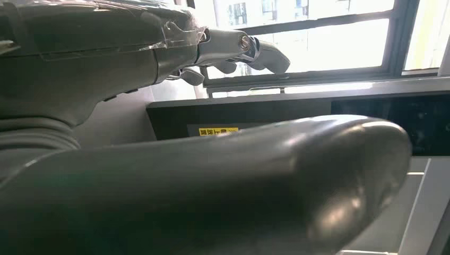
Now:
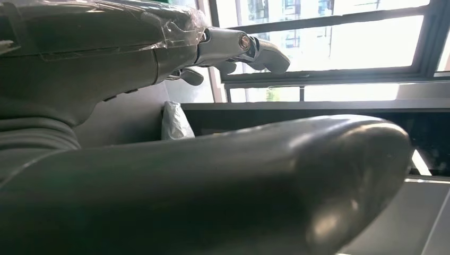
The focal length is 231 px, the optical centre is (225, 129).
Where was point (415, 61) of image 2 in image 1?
[384, 62]
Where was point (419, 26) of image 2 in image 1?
[385, 28]
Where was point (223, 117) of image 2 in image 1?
[209, 111]
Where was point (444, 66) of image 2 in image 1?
[410, 65]
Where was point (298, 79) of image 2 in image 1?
[278, 81]
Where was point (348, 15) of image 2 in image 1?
[321, 19]
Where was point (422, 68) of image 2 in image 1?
[390, 67]
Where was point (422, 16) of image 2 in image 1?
[387, 19]
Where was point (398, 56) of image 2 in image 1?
[368, 55]
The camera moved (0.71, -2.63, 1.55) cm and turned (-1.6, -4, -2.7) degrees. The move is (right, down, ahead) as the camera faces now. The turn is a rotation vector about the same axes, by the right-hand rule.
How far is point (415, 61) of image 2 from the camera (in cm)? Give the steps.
Same point in image 1: (384, 62)
Lens distortion: small
Without the rotation = (384, 62) rotated by (1.6, 4, 2.7) degrees = (414, 60)
Disparity in x = 414 − 415 = -1 px, too small to triangulate
Estimated depth ≈ 208.5 cm
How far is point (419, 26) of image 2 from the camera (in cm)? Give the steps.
Same point in image 1: (385, 28)
Lens distortion: small
Without the rotation = (385, 28) rotated by (1.6, 4, 2.7) degrees = (418, 23)
Disparity in y = 23 − 26 = -3 px, too small to triangulate
Estimated depth ≈ 201.9 cm
